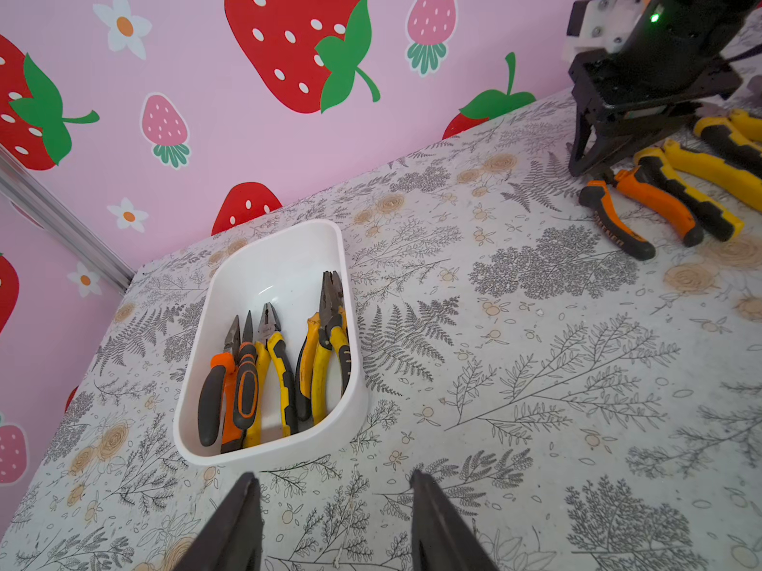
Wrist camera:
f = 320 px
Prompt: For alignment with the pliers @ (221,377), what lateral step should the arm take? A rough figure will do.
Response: Something like 4 in left.

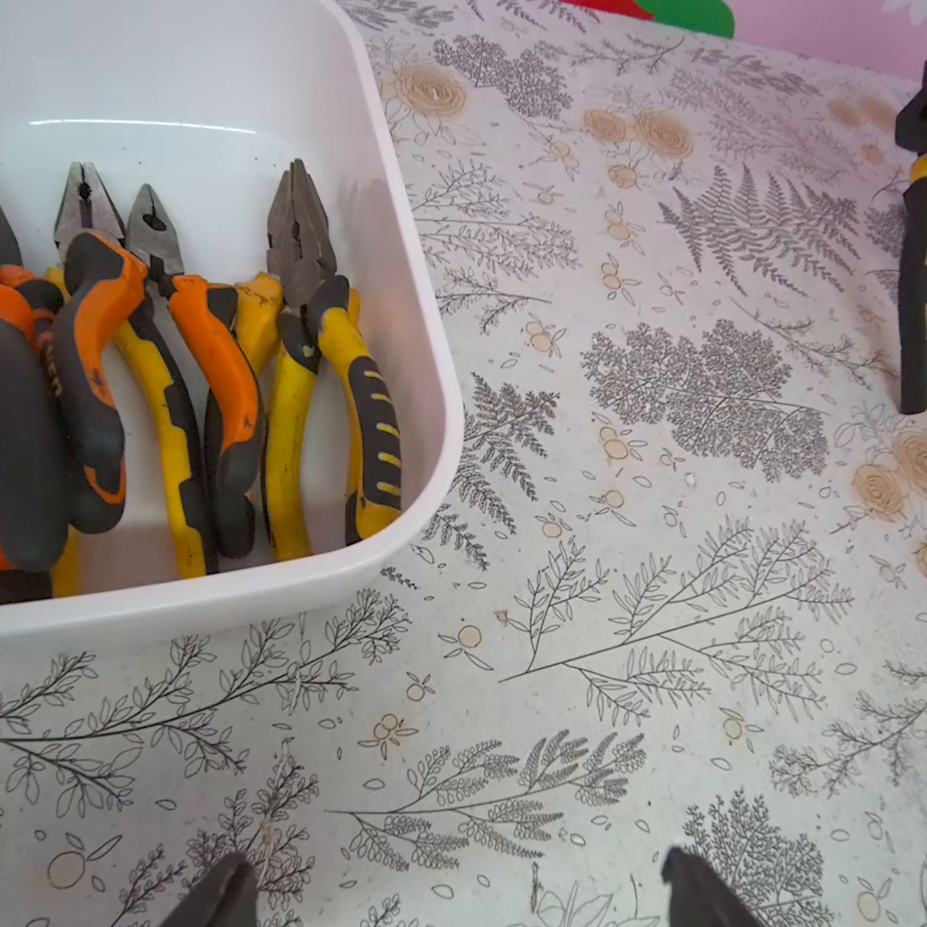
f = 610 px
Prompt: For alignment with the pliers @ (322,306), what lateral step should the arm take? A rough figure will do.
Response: Something like 2 in left.

